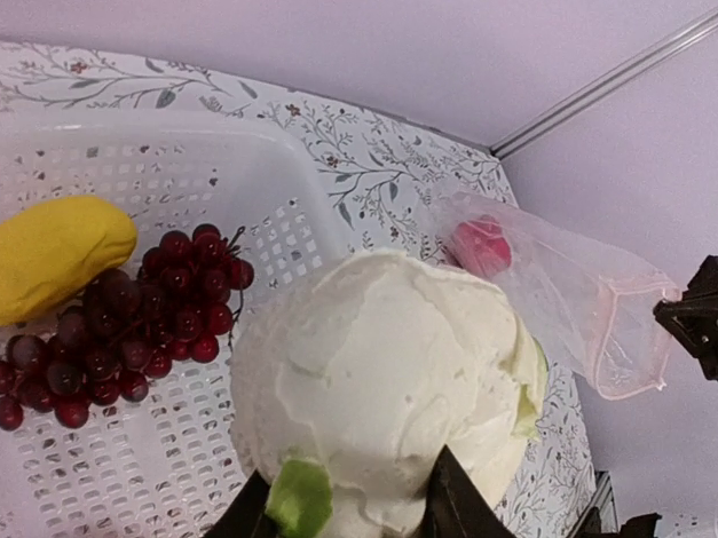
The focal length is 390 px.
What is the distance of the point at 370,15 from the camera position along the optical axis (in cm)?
37.1

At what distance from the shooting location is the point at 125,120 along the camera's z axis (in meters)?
0.173

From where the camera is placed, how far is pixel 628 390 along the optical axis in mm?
286

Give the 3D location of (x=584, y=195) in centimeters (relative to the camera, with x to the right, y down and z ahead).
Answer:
(44.2, -14.3, 66.9)

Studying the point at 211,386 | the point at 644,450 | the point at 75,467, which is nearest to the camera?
the point at 75,467

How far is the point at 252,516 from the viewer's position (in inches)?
2.41

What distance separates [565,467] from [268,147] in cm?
63.3

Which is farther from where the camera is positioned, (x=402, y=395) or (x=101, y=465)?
(x=101, y=465)

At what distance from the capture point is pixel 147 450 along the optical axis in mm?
208

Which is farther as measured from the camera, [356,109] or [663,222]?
[663,222]

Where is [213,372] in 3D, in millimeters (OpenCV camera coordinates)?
(-104, 74, 259)

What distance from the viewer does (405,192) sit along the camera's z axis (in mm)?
487

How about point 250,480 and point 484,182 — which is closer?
point 250,480

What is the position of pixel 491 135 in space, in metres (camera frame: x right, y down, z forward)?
(0.271, -0.271, 0.734)

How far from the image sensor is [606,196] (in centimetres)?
63.7

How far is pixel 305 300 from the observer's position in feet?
0.263

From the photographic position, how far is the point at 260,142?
0.232 m

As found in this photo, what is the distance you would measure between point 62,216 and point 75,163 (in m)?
0.030

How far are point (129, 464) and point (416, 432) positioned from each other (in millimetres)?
220

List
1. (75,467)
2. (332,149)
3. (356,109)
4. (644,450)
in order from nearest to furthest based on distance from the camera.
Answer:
(75,467) < (332,149) < (356,109) < (644,450)

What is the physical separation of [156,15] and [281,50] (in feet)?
0.488

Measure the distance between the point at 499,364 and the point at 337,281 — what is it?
52 mm

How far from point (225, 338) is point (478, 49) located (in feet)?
1.594
